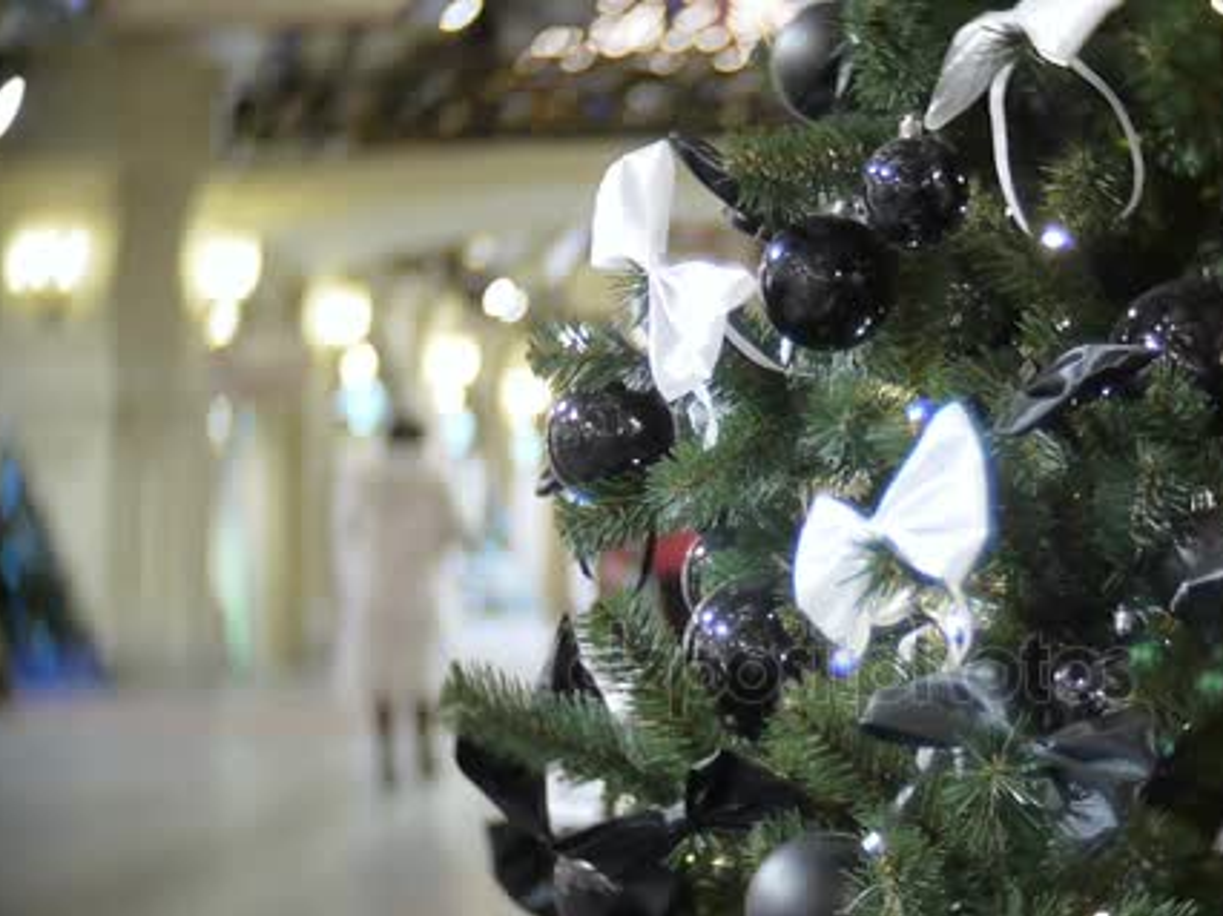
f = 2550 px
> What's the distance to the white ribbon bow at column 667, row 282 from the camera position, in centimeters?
134.7 cm
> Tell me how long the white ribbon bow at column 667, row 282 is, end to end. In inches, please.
5.9 in
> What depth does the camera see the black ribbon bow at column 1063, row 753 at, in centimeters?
120.9 cm
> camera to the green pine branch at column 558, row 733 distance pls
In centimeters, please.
138.3 cm
